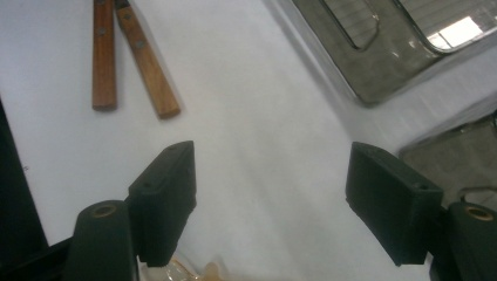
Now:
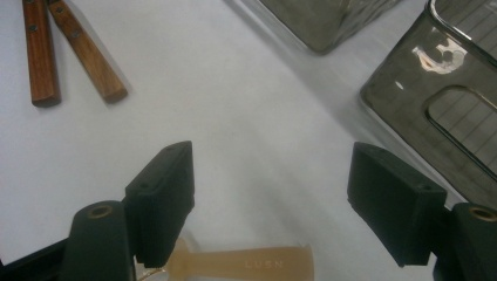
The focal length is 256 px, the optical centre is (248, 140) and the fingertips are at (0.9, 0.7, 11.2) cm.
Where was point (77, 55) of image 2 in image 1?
[139, 67]
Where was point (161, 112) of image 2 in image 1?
[209, 137]
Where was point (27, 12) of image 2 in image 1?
[97, 14]
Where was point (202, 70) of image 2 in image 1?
[252, 101]
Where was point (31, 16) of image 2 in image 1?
[100, 19]
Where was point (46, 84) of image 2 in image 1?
[107, 91]
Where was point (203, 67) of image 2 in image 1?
[254, 98]
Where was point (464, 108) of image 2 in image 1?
out of view
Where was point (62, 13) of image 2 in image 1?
[129, 21]
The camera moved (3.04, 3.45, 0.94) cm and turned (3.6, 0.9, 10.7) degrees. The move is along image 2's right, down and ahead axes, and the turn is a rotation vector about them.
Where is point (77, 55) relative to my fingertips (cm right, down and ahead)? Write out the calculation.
In image 1: (139, 67)
Lens distortion: small
With the camera's turn undone = (139, 67) rotated by (-3.6, -0.9, -10.7) degrees = (126, 105)
Parallax in y = 105 - 55 = 50 px
Pixels from centre = 105 - 140 = -35 px
Depth = (focal length * move down - pixels from centre * move ahead) / parallax = (256 * 3.45 - (-35) * 0.94) / 50 = (883.2 - (-32.9)) / 50 = 916.1 / 50 = 18.3 cm
Right of the camera = (x - centre x) * depth / focal length = (77 - 248) * 18.3 / 256 = -12.2 cm
Down from the camera = (y - centre y) * depth / focal length = (55 - 140) * 18.3 / 256 = -6.1 cm
From the fingertips = (right, down, depth) - fingertips = (-12.2, -6.1, 18.3) - (0.9, 0.7, 11.2) = (-13.1, -6.8, 7.1) cm
Between the fingers? no
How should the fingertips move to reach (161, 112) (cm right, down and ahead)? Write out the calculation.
In image 1: (209, 137)
Lens distortion: small
With the camera's turn undone = (209, 137) rotated by (-3.6, -0.9, -10.7) degrees = (206, 161)
Parallax in y = 161 - 112 = 49 px
Pixels from centre = 161 - 140 = 21 px
Depth = (focal length * move down - pixels from centre * move ahead) / parallax = (256 * 3.45 - 21 * 0.94) / 49 = (883.2 - 19.74) / 49 = 863.46 / 49 = 17.6 cm
Right of the camera = (x - centre x) * depth / focal length = (161 - 248) * 17.6 / 256 = -6.0 cm
Down from the camera = (y - centre y) * depth / focal length = (112 - 140) * 17.6 / 256 = -1.9 cm
From the fingertips = (right, down, depth) - fingertips = (-6.0, -1.9, 17.6) - (0.9, 0.7, 11.2) = (-6.9, -2.6, 6.4) cm
Between the fingers? no
